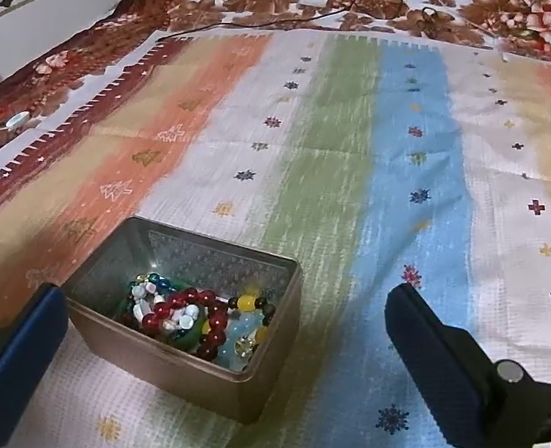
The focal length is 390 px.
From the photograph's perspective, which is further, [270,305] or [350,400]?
[270,305]

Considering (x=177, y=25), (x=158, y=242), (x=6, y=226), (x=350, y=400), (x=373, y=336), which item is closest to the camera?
(x=350, y=400)

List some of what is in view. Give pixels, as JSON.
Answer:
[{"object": "open metal tin", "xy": [268, 380]}]

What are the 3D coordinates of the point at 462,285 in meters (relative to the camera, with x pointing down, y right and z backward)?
(0.054, 0.157, -0.301)

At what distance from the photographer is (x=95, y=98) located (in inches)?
24.40

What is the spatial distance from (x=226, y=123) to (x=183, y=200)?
160 millimetres

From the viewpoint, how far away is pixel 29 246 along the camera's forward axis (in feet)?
1.15

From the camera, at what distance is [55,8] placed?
865 millimetres

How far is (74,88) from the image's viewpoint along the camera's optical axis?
65.9 cm

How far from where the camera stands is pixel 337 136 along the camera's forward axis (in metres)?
0.48

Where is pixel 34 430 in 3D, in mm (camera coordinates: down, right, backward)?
(166, -176, -229)

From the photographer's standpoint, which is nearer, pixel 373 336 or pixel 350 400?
pixel 350 400

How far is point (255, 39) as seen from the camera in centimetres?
75.0

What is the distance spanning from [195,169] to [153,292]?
0.598ft

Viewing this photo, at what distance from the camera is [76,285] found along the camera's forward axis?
246 mm

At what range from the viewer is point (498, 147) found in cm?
43.2

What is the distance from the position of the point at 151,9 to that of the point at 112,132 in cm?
66.4

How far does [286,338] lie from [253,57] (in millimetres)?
578
